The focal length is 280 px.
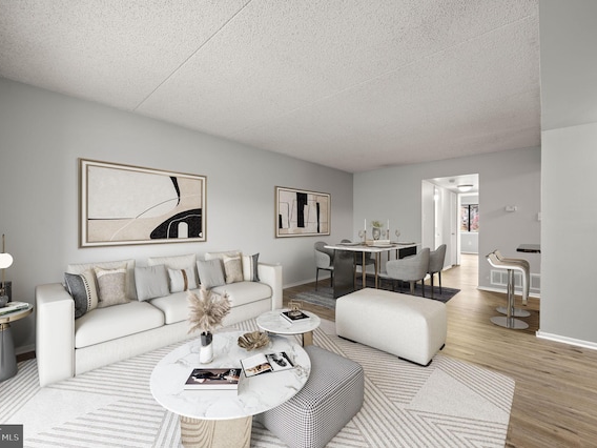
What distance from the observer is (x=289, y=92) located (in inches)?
115

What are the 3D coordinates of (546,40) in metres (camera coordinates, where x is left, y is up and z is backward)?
(-1.65, 1.22, -1.93)

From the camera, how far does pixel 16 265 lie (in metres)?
2.61

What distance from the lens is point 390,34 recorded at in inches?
79.1

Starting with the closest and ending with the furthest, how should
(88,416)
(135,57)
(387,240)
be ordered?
(88,416)
(135,57)
(387,240)

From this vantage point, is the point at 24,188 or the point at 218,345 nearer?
the point at 218,345

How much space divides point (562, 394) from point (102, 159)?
4805 mm

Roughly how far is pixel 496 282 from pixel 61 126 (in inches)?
277

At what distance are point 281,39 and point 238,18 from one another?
0.35m

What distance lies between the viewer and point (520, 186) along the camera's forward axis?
5164mm

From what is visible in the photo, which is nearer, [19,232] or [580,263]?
[19,232]

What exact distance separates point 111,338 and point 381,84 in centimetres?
346

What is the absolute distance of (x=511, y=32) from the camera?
2025 millimetres

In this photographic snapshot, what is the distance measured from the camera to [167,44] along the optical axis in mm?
2083

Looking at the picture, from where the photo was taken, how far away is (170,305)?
9.39ft

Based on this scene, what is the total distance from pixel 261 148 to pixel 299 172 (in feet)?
3.60

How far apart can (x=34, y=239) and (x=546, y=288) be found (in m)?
5.54

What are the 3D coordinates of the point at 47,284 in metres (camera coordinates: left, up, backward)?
(2.50, -0.60, -2.66)

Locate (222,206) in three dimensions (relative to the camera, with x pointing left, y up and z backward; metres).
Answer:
(1.23, 0.28, -4.41)

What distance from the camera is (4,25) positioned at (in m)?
1.85

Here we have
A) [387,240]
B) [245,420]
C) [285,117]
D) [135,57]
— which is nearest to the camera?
[245,420]

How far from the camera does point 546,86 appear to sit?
2.41 meters
